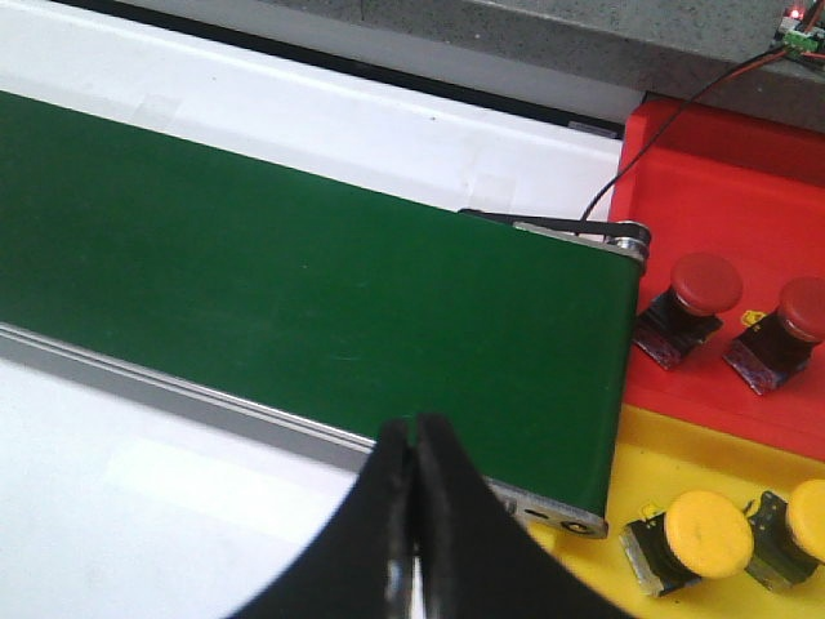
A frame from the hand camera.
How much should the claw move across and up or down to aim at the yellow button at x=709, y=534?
128 millimetres right, then 126 millimetres down
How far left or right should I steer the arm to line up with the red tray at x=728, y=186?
235 millimetres right
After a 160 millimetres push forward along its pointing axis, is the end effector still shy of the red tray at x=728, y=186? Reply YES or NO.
YES
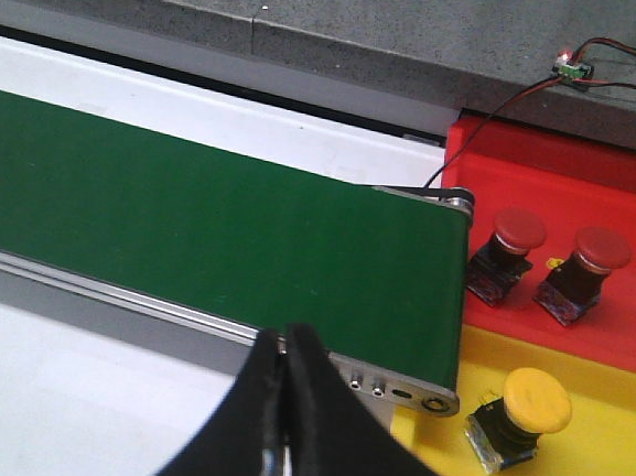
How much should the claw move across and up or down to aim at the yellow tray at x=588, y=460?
198 millimetres right, then 201 millimetres down
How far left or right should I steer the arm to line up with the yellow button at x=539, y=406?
139 millimetres right
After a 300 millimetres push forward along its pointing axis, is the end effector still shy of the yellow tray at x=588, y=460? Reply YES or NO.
NO
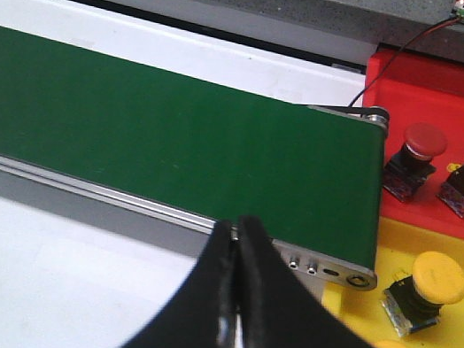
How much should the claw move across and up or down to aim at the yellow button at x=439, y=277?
138 millimetres right, then 128 millimetres down
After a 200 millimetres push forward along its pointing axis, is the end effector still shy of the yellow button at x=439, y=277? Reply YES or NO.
NO
